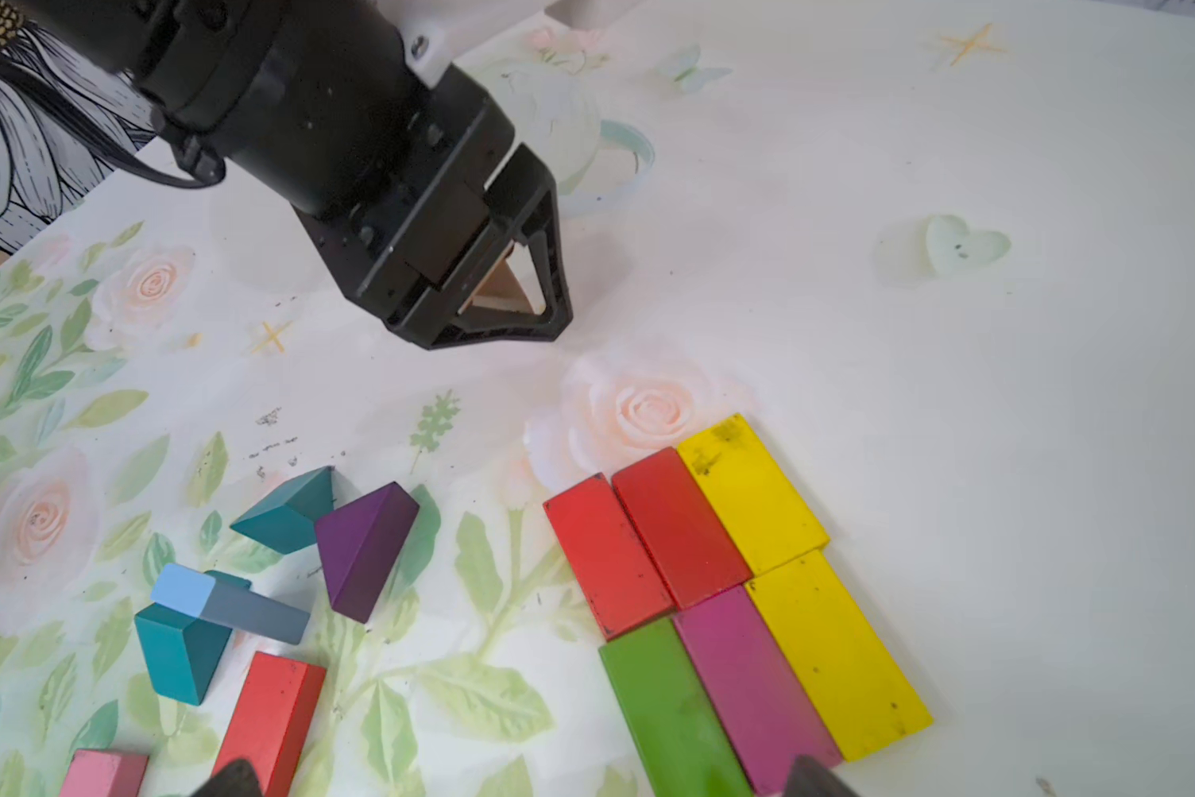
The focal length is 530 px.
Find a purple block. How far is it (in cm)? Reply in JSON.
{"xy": [768, 717], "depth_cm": 18.0}
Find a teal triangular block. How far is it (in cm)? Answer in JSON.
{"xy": [281, 518], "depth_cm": 24.3}
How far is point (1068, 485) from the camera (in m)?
0.20
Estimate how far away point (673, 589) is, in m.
0.20
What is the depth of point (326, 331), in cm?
33.2
